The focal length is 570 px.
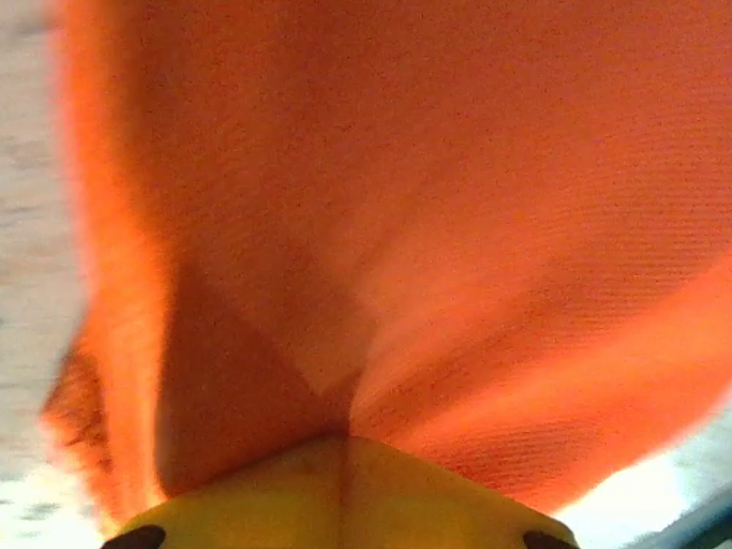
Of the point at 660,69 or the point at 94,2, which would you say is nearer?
the point at 94,2

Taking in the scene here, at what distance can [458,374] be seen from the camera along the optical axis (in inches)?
4.46

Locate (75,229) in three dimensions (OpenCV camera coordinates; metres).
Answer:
(-0.037, -0.006, 0.070)

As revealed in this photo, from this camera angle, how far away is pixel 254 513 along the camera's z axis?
69 millimetres

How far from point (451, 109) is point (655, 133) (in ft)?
0.154

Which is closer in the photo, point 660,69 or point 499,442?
point 660,69

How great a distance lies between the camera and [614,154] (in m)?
0.105

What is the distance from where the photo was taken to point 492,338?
4.47 inches

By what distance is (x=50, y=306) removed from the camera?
7.4cm

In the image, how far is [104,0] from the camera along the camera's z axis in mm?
58

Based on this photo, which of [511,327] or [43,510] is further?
[511,327]

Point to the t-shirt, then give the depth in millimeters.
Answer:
(451,173), 89 millimeters

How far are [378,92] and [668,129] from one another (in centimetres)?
6.3

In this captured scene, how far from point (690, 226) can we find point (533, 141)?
0.056 meters

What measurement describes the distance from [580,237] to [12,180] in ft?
0.314

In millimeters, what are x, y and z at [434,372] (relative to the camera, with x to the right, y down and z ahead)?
(13, 18, 109)

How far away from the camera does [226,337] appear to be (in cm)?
8.4

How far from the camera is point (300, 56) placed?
2.73 inches
